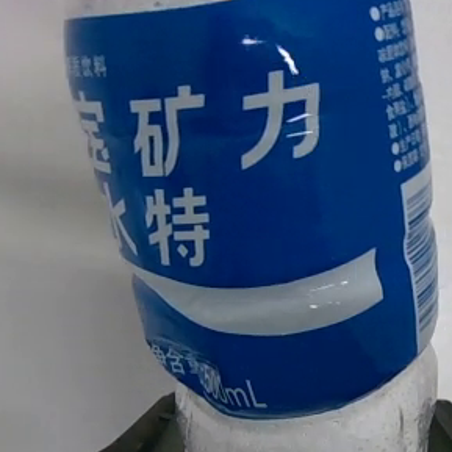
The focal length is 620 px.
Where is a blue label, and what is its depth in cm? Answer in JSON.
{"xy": [252, 125], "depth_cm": 8.8}
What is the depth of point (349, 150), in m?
0.094
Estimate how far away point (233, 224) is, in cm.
9.4
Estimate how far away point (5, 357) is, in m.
0.230
